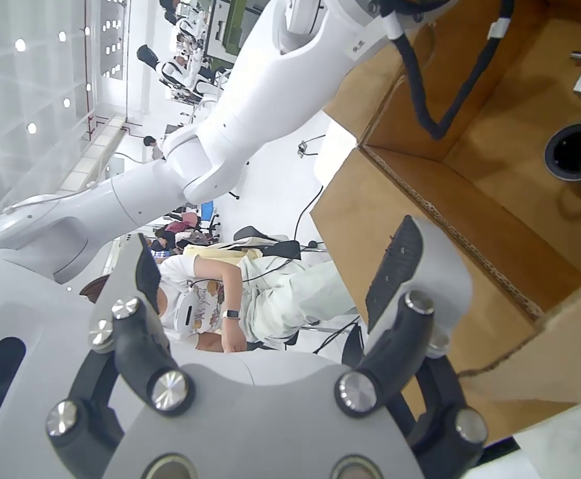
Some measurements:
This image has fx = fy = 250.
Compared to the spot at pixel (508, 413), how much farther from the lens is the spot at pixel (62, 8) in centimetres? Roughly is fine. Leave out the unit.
345

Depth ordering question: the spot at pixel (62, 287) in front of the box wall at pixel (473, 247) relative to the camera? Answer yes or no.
No

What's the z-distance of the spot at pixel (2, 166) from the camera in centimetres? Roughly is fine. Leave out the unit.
347

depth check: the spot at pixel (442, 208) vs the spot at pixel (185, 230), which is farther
spot at pixel (185, 230)

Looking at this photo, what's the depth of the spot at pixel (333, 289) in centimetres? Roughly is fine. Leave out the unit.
78

